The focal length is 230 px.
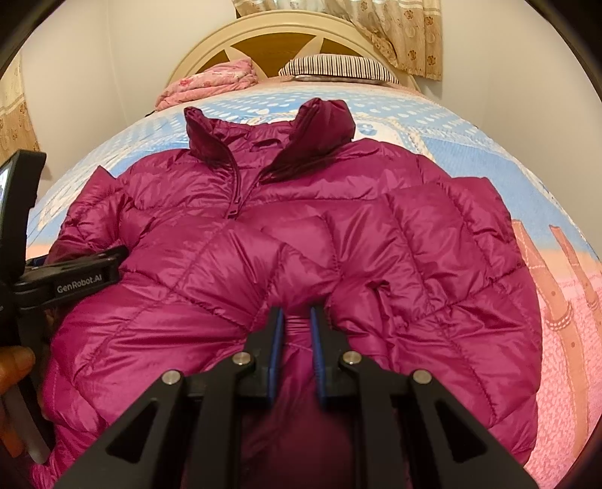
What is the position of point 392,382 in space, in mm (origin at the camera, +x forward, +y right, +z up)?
(63, 32, -42)

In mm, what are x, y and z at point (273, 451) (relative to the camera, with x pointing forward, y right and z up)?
(67, -9, -78)

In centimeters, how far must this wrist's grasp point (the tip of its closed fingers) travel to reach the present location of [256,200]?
10.4

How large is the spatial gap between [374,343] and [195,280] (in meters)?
0.09

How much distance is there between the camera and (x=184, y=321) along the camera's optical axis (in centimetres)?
9.5

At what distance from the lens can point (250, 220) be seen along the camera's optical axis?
0.16 m

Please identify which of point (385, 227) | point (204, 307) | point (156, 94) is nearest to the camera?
point (204, 307)

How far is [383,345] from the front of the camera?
0.10m

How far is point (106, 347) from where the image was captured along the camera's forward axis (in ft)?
0.25

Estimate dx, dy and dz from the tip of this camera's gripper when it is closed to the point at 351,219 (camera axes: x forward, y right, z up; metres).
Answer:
(0.010, 0.034, 0.060)

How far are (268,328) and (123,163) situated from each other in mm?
483

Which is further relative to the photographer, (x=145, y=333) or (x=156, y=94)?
(x=156, y=94)

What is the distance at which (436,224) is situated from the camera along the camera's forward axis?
0.405 feet

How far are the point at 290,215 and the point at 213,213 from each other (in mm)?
65

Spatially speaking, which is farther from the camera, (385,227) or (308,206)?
(308,206)

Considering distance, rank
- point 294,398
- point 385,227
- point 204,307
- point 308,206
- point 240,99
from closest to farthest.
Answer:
point 294,398
point 204,307
point 385,227
point 308,206
point 240,99

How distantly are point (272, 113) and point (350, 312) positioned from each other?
0.48 m

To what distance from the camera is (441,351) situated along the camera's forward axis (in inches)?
3.48

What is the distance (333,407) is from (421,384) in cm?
3.0

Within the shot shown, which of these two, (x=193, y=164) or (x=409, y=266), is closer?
(x=409, y=266)

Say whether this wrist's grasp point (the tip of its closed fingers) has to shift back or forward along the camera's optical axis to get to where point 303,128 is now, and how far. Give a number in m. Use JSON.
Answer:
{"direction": "forward", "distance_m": 0.034}

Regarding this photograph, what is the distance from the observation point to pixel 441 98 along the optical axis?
1.12 metres

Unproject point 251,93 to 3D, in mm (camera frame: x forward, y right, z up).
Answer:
(756, -175, 664)

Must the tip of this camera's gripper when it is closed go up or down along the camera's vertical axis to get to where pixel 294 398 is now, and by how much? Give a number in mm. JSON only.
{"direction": "down", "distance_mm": 25}

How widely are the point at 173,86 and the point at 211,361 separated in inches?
57.82

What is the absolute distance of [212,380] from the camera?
62 millimetres

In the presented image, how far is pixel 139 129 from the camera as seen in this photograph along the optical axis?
25.45 inches
